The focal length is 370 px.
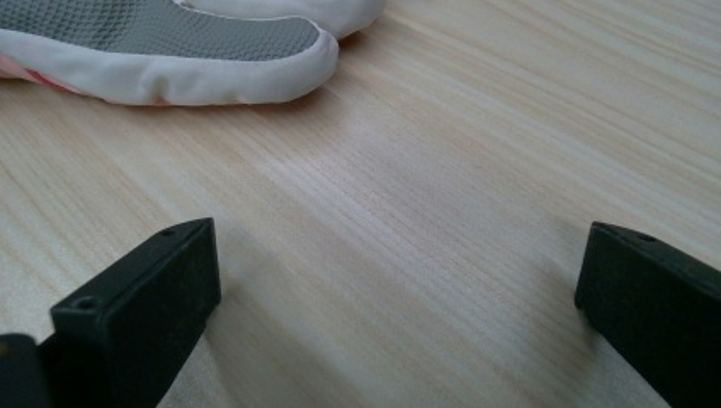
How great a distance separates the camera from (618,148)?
0.395 feet

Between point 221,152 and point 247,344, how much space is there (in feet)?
0.20

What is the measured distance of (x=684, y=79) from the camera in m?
0.13

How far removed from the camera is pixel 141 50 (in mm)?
120

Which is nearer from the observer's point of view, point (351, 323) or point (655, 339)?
point (655, 339)

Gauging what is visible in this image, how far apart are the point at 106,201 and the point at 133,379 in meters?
0.08

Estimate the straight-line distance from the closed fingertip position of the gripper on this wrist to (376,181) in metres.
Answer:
0.01

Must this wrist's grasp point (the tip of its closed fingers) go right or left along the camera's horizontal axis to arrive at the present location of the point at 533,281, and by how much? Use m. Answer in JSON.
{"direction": "right", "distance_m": 0.039}

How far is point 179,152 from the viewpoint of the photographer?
0.393 feet

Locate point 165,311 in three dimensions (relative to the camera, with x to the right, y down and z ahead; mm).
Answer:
(-33, 18, 62)

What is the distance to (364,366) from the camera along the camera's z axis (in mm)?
91

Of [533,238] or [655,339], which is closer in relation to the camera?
[655,339]

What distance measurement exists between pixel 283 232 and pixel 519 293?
0.222ft

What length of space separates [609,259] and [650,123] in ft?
0.26

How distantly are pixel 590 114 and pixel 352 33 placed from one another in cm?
8.9

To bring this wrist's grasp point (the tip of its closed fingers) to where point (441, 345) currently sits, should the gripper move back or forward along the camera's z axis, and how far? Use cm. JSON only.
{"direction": "back", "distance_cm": 1.9}

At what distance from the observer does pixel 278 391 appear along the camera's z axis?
8.9 cm

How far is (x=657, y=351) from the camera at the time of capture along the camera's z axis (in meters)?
0.06

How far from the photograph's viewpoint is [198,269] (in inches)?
2.84

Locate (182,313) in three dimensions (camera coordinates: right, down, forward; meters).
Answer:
(-0.032, 0.020, 0.067)

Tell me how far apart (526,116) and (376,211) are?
0.207 ft

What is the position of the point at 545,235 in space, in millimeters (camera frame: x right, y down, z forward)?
(54, 9, 107)

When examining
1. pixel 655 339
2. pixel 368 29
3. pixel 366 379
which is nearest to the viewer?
pixel 655 339

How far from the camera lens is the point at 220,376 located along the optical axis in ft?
0.30

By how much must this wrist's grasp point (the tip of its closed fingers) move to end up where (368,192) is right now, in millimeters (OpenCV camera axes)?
(-6, -10, 1)

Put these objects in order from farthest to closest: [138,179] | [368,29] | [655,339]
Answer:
[368,29] → [138,179] → [655,339]
